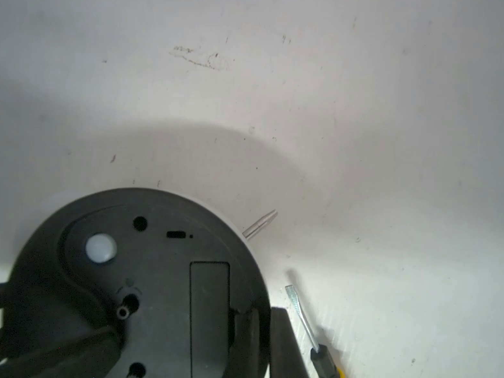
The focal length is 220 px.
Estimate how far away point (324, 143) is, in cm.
13.3
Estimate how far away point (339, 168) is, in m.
0.133
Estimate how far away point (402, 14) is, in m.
0.128
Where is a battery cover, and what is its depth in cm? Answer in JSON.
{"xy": [209, 309], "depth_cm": 9.5}
